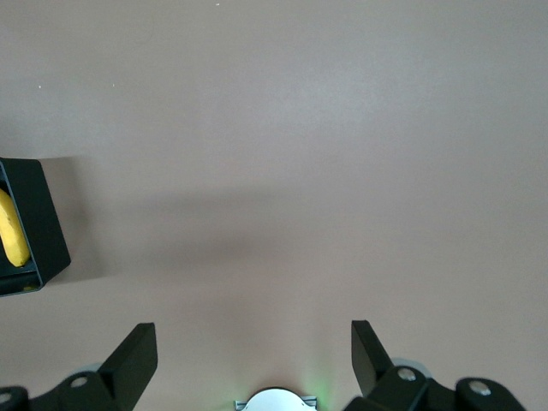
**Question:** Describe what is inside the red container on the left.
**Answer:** The container is black, not red; it holds a yellow banana.

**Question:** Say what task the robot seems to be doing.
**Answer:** Possibly picking or placing fruit.

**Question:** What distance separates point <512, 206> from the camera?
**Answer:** The camera is 0.650 m from point <512, 206>.

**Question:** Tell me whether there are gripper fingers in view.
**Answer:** Yes, two black ones.

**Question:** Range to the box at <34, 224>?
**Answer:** Maybe 0.576 m.

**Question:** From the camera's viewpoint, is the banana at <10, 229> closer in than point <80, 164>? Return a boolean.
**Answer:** True

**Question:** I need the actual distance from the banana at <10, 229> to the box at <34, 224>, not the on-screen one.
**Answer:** That's roughly 0.034 m.

